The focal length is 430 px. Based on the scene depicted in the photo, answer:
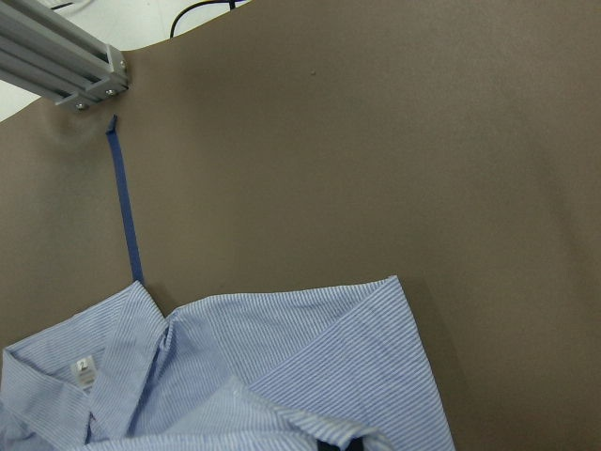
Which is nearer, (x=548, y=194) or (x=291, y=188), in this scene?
(x=548, y=194)

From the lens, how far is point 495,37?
0.944ft

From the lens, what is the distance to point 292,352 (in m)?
0.308

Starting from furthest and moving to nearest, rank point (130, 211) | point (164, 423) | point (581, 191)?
point (130, 211)
point (164, 423)
point (581, 191)

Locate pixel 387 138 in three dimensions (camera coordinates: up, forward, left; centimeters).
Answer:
(6.0, 30.4, -6.0)

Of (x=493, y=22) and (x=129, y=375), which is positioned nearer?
(x=493, y=22)

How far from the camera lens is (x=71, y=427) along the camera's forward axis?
36.6 centimetres

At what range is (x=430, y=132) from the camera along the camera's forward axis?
295 mm

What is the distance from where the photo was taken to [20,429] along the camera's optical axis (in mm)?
384

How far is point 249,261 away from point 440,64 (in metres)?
0.196

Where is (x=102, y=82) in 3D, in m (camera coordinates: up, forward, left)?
(0.117, 0.358, 0.164)

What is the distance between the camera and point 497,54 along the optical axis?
11.27 inches

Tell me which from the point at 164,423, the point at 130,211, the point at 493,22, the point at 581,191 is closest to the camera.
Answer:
the point at 581,191

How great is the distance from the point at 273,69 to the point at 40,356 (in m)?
0.320

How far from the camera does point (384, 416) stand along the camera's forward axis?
27.8cm

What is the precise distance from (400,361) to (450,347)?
1.32 inches

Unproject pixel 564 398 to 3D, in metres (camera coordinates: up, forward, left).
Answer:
(-0.103, 0.256, -0.156)

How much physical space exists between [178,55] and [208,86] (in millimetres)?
42

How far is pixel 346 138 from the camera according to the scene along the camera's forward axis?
0.314 meters

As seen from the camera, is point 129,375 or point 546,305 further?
point 129,375

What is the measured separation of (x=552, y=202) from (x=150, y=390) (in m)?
0.319

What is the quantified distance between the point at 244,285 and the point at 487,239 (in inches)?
6.84

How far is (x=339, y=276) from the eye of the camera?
30.5 centimetres
